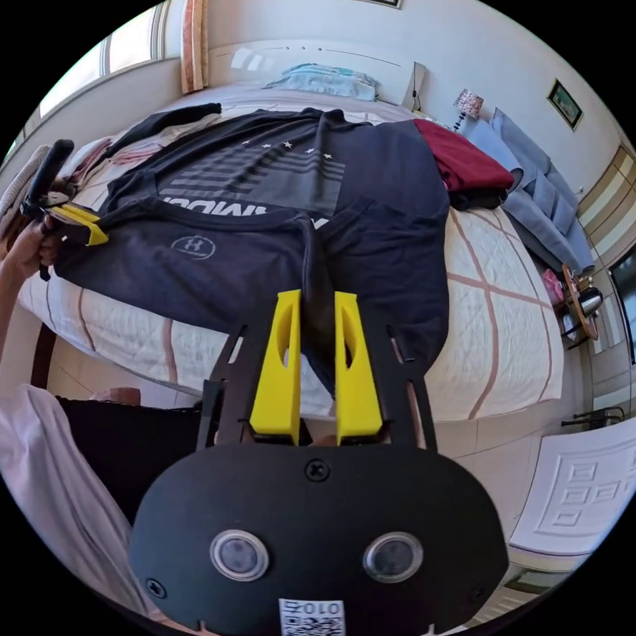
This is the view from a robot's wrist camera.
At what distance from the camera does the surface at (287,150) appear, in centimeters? It's roughly 32.5 centimeters from the lens.
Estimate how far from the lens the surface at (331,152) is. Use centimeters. Roughly 34.8 centimeters from the viewpoint.
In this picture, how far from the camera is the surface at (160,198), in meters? Around 0.238 meters.
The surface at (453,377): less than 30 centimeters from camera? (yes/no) yes
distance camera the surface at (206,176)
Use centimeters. The depth is 26.6 centimeters.
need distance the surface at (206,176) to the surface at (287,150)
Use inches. approx 6.8 inches
